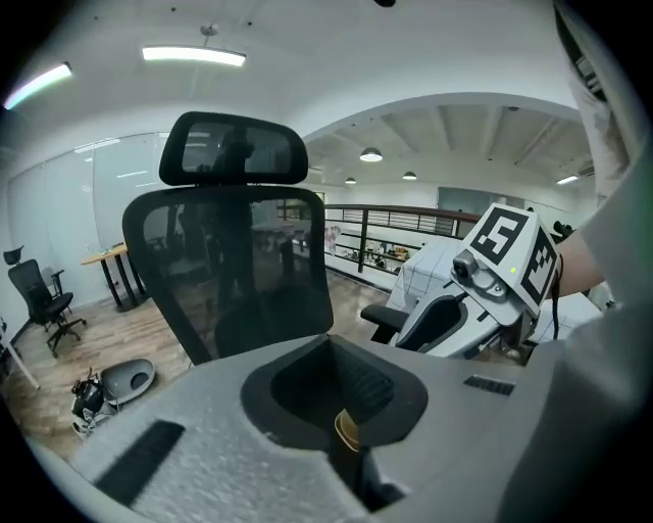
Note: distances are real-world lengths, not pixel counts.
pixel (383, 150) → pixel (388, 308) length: 6.56 metres
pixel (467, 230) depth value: 4.80 metres
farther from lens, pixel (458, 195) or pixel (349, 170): pixel (349, 170)
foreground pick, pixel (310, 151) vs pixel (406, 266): pixel (406, 266)
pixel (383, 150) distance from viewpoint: 4.99 metres
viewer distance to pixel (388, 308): 0.51 metres
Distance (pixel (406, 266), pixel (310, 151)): 6.08 metres
